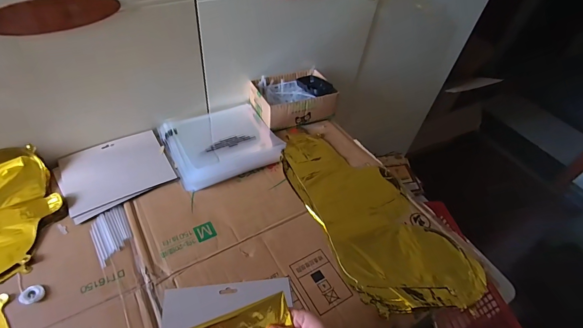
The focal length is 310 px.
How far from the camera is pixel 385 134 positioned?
1380 mm

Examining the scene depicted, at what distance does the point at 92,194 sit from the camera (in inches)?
22.21

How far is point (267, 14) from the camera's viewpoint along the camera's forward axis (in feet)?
2.515

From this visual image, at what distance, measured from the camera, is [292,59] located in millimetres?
841

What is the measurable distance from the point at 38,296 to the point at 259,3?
0.722 meters

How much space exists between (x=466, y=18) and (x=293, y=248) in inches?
42.10

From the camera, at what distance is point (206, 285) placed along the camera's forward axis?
1.567ft

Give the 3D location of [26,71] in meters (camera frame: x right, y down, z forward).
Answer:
(-0.457, -0.159, 0.510)

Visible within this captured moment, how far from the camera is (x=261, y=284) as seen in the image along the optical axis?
1.616 ft

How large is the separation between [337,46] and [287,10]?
169 millimetres

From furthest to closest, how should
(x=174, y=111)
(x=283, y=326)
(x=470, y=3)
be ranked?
1. (x=470, y=3)
2. (x=174, y=111)
3. (x=283, y=326)

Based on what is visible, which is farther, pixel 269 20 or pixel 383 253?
pixel 269 20

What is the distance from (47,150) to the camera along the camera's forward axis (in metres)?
0.586

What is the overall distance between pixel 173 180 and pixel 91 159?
0.608 ft

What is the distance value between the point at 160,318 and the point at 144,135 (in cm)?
41.1

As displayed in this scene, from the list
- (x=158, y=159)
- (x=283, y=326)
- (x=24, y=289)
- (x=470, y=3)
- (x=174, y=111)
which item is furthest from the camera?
(x=470, y=3)

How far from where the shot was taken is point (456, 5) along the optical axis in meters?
1.137

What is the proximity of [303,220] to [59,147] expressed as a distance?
512 millimetres

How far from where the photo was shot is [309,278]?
513 mm

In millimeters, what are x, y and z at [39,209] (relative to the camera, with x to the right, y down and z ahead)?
(-449, 82, 522)

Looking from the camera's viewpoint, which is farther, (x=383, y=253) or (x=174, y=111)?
(x=174, y=111)

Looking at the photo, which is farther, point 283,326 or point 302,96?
point 302,96

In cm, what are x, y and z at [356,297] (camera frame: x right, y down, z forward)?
(10.3, 21.4, 50.0)
